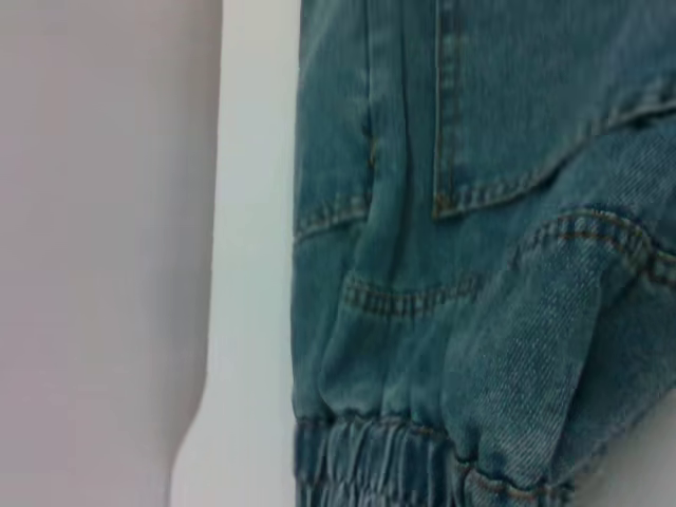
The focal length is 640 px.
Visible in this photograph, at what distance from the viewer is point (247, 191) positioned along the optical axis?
340 millimetres

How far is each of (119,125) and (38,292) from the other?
0.100 metres

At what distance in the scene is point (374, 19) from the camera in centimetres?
26.0

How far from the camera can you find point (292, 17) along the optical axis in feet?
1.086

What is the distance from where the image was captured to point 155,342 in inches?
14.56

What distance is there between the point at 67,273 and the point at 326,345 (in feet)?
0.505

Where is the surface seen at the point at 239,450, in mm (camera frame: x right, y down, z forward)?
(-47, 99, 329)

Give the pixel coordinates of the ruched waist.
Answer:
(412, 459)

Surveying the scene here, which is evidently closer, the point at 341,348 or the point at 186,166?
the point at 341,348

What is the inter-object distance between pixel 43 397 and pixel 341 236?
17.4 cm

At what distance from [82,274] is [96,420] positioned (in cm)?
7.8

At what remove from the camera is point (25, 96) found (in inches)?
12.19

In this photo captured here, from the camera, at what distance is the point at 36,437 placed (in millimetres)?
314

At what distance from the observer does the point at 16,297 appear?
30.6 centimetres

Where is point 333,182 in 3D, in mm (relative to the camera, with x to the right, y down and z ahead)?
(1, -30, 258)

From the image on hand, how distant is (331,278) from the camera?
25.7 centimetres

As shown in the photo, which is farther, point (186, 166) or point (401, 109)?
point (186, 166)
